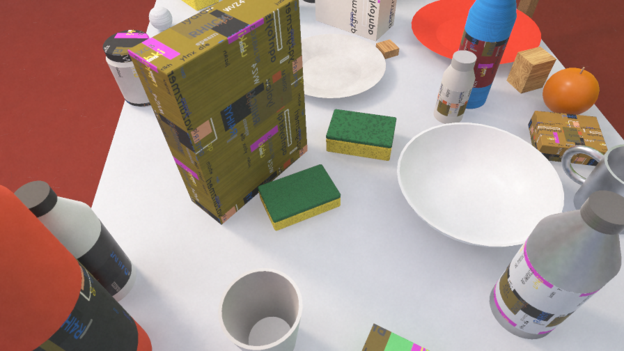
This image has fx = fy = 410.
Which is closer to where the photo was taken from, the bottle @ column 560, row 267 or the box @ column 228, row 98? the bottle
Can you tell how far the spot at pixel column 444, row 22 is from the camera in centimeters? Round it. Write numbers in words. seventy-nine centimetres
Does the spot at pixel column 260, row 258 or the spot at pixel column 106, row 48 sit farther from the camera? the spot at pixel column 106, row 48
What's the depth of the sponge @ column 299, row 196 in this frame in centimeters? Round it. Write numbers in words. fifty centimetres
If I'm looking through this camera, how far away is the spot at pixel column 299, row 155 in centimeters? Round it. Write numbers in words. fifty-seven centimetres
Give the depth of the spot at pixel column 482, row 185 relative to the camera. (in centimeters) Round it. Write numbers in words. fifty-three centimetres
Report the depth value at the spot at pixel column 222, row 86. (in centimeters) Round it. Write numbers in words. thirty-nine centimetres
